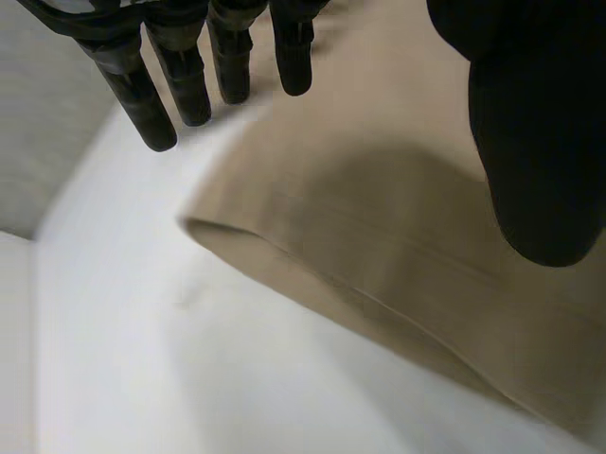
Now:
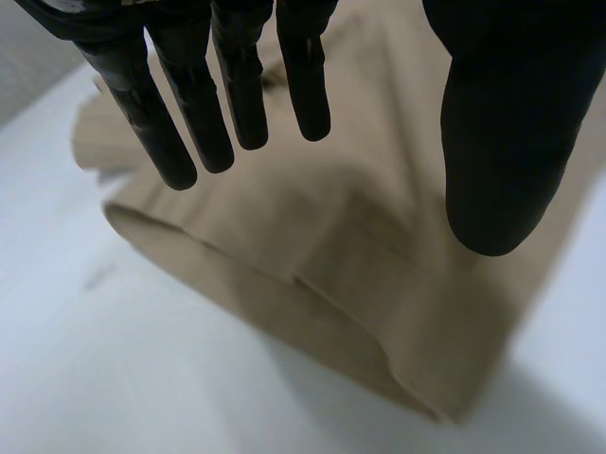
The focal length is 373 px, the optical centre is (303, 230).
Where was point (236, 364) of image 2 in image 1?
[335, 359]
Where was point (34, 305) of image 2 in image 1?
[146, 327]
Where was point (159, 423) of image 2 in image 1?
[278, 419]
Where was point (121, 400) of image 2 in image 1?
[240, 402]
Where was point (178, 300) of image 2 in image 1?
[268, 306]
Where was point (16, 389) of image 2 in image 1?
[152, 400]
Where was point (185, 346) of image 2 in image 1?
[284, 348]
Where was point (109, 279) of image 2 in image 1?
[202, 295]
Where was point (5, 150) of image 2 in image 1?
[84, 190]
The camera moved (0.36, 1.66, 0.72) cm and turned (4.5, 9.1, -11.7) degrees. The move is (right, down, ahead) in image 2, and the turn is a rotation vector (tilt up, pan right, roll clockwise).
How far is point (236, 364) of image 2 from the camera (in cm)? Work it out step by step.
Match in image 1: (335, 359)
Lens distortion: small
Corrected for the turn = (335, 359) rotated by (-4.5, -9.1, 11.7) degrees = (245, 391)
Parallax in y = 391 − 364 = 27 px
Pixels from centre = 391 − 230 = 161 px
Depth = (focal length × move down − pixels from centre × move ahead) / parallax = (373 × 1.66 − 161 × 0.72) / 27 = (619.18 − 115.92) / 27 = 503.26 / 27 = 18.6 cm
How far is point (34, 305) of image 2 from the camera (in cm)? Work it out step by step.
Match in image 1: (146, 327)
Lens distortion: small
Corrected for the turn = (146, 327) rotated by (-4.5, -9.1, 11.7) degrees = (44, 325)
Parallax in y = 325 − 305 = 20 px
Pixels from centre = 325 − 230 = 95 px
Depth = (focal length × move down − pixels from centre × move ahead) / parallax = (373 × 1.66 − 95 × 0.72) / 20 = (619.18 − 68.4) / 20 = 550.78 / 20 = 27.5 cm
